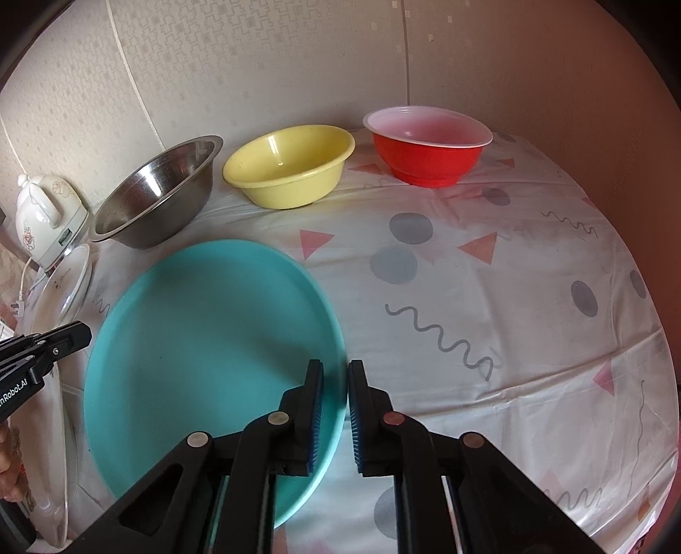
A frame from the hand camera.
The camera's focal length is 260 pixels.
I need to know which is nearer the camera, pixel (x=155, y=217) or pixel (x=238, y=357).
Pixel (x=238, y=357) is in front.
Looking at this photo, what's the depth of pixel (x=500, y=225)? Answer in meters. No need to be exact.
The depth is 0.17 meters.
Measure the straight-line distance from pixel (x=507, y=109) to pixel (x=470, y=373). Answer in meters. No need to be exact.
The distance is about 0.45 meters.
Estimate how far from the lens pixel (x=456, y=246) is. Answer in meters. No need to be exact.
0.17 meters, roughly.
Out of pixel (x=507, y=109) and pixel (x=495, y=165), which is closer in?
Pixel (x=495, y=165) is closer to the camera.
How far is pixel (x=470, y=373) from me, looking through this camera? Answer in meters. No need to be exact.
About 0.12 meters.
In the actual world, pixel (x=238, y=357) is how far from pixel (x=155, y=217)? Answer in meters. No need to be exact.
The distance is about 0.14 meters.
